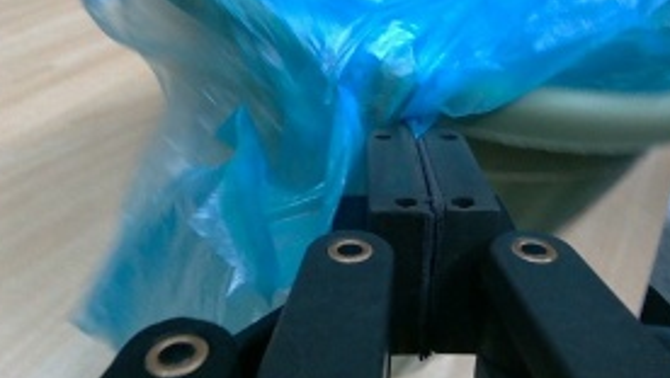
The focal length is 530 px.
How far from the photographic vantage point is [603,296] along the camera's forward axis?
62mm

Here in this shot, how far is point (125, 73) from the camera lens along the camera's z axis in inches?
15.01

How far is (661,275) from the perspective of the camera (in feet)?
3.78

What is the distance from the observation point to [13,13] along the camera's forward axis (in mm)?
405

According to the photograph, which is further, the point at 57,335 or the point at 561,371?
the point at 57,335

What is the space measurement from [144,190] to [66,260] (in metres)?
0.06

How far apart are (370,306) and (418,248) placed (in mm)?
21

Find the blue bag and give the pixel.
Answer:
[382, 42]

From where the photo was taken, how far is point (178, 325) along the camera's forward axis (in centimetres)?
6.3

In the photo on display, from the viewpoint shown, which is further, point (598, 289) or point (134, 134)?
point (134, 134)

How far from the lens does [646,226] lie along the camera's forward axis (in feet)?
1.19

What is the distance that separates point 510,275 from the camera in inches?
2.65

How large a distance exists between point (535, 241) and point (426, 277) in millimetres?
18

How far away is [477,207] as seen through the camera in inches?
3.17

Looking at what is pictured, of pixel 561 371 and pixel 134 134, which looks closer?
pixel 561 371

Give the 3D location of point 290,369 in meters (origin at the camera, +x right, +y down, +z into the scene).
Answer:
(-0.004, 0.018, 0.055)

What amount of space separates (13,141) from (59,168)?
0.04 meters

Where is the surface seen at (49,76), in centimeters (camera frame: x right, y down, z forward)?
(-19.5, -7.8, 36.6)
